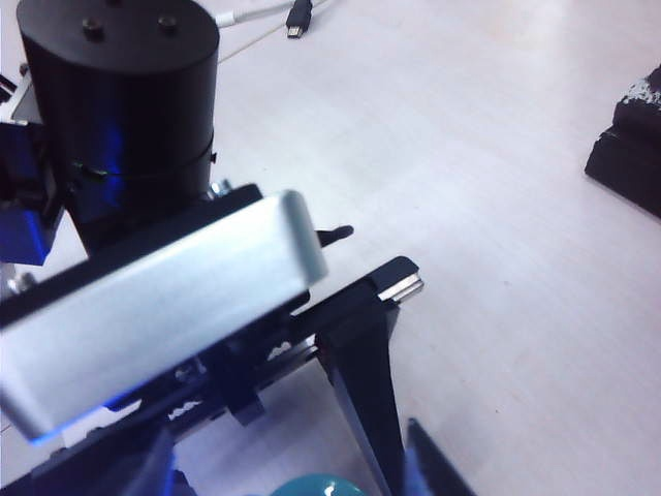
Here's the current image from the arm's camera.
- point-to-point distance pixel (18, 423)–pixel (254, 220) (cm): 5
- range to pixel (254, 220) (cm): 9
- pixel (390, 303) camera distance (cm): 17
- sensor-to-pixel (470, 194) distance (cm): 29
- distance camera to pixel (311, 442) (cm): 22
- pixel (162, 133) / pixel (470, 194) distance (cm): 19
